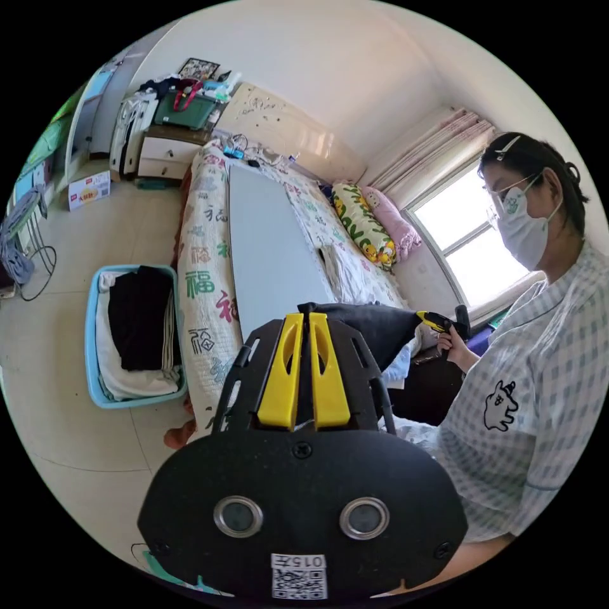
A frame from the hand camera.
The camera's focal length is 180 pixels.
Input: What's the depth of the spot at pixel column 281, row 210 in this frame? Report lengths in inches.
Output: 36.7
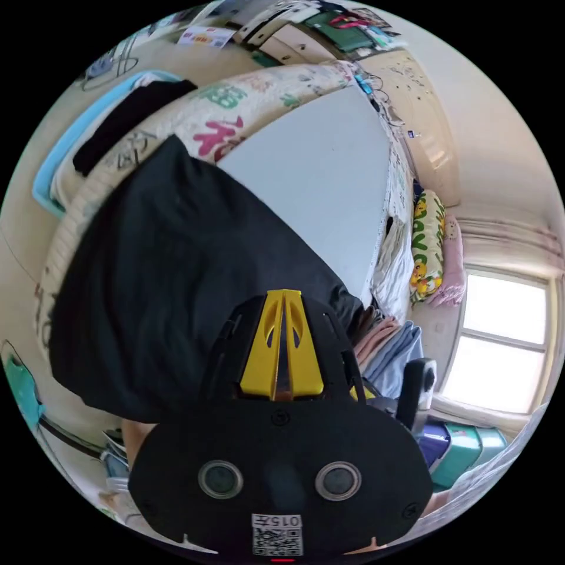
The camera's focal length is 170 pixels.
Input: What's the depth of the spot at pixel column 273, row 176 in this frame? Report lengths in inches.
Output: 8.0
